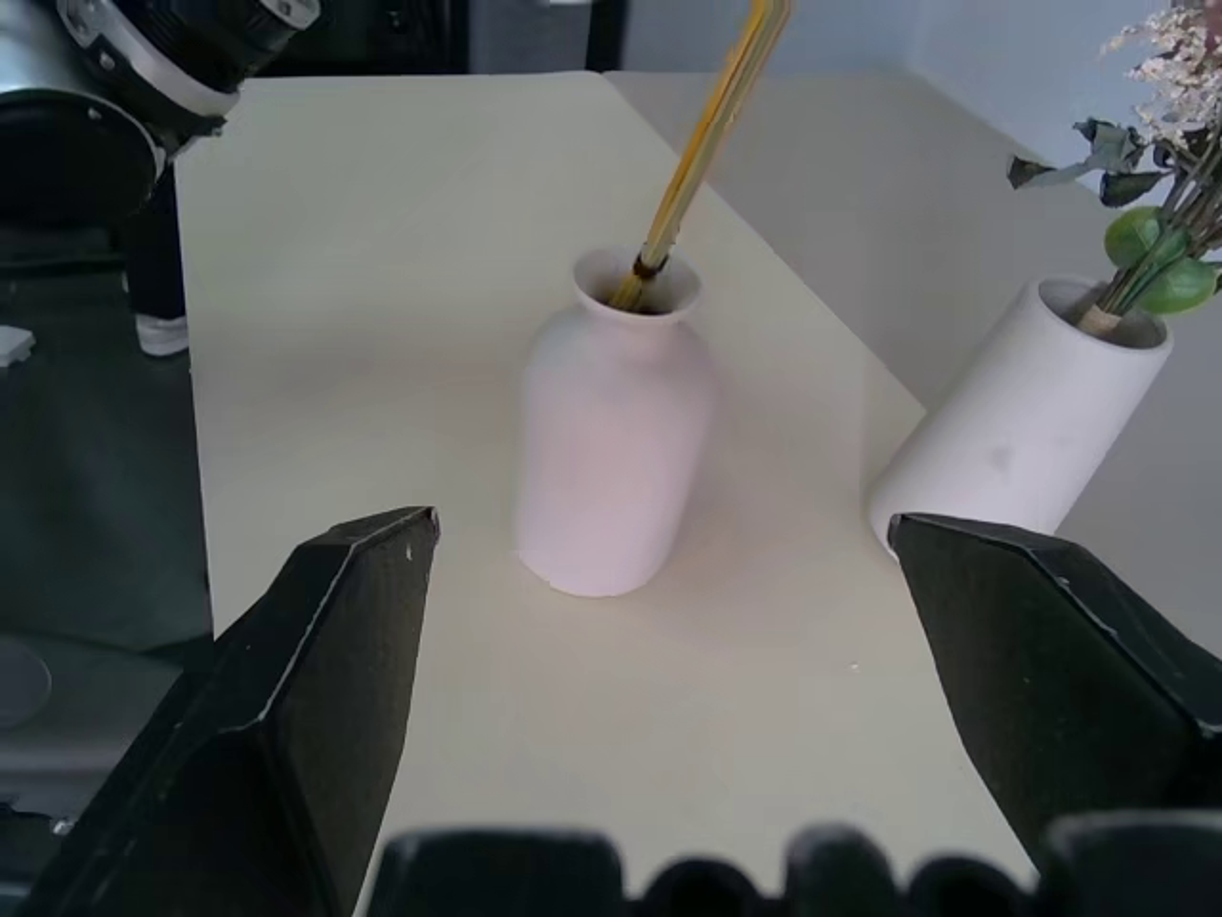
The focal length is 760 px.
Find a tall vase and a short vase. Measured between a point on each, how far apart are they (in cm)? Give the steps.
Tall vase: at (1011, 421), depth ≈ 30.1 cm
Short vase: at (608, 461), depth ≈ 27.4 cm
Offset across the image ≈ 16.2 cm
Depth offset = 30.1 − 27.4 = 2.7 cm
Straight-line distance = √(offset across the image² + depth offset²) = √(16.2² + 2.7²) = 16.4 cm
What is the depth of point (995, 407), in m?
0.305
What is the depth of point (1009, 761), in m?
0.078
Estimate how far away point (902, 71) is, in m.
0.910
